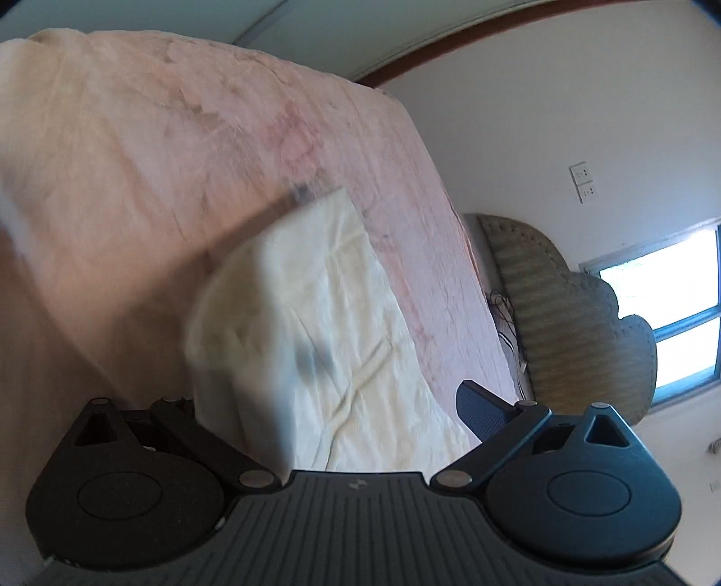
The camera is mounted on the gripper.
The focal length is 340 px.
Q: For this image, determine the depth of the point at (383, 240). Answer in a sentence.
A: The camera is separated from the point at (383, 240) by 32.7 cm.
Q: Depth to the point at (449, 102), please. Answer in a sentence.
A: The distance from the camera to the point at (449, 102) comes out to 123.7 cm.
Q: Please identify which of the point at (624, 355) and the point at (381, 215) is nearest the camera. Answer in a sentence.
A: Of the point at (624, 355) and the point at (381, 215), the camera is closer to the point at (381, 215).
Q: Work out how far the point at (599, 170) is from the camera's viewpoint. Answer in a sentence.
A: The point at (599, 170) sits 112.2 cm from the camera.
